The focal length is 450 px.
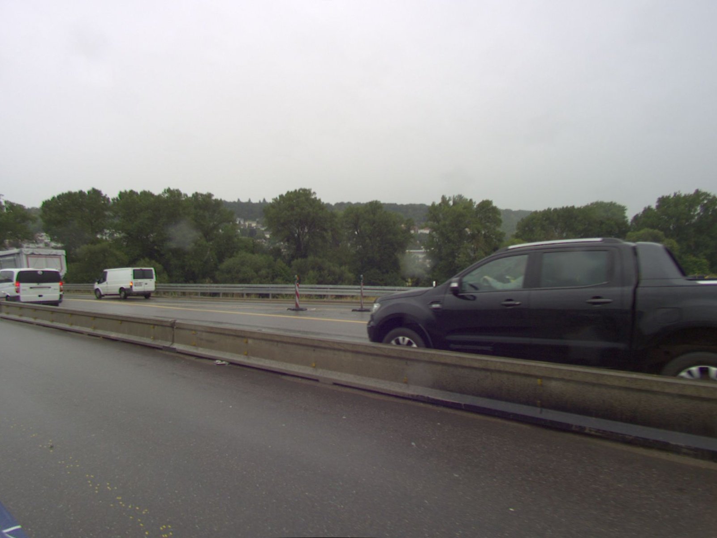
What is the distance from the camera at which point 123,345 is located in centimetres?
964

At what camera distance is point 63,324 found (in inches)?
469

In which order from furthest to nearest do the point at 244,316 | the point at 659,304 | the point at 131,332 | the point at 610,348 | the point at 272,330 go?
the point at 244,316 > the point at 272,330 > the point at 131,332 > the point at 610,348 > the point at 659,304

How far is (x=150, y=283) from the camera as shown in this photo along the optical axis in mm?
28165

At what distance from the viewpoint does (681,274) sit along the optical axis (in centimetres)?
440

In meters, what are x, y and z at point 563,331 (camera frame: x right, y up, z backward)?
(2.17, -0.65, -4.91)

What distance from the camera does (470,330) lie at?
18.2 feet

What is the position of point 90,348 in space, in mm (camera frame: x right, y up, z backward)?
(-6469, -1866, -10393)

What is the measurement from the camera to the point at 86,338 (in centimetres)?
1058

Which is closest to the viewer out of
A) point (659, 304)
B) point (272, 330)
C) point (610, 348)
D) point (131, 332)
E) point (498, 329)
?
point (659, 304)

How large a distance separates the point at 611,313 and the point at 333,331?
796 cm

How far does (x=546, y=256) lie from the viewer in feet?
16.9

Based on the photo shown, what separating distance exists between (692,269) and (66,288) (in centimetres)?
2108

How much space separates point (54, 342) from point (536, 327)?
10432 millimetres

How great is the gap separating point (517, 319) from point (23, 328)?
14225mm

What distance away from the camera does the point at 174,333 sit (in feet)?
27.4

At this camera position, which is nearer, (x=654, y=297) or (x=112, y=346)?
(x=654, y=297)

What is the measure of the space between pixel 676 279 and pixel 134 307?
23.8 m

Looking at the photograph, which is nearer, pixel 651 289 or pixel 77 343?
pixel 651 289

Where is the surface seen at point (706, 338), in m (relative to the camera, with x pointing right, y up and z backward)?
(3.14, -0.61, -4.27)

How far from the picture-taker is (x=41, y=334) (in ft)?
37.9

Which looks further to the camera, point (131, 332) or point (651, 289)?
point (131, 332)

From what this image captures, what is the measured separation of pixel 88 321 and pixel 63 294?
9366 mm
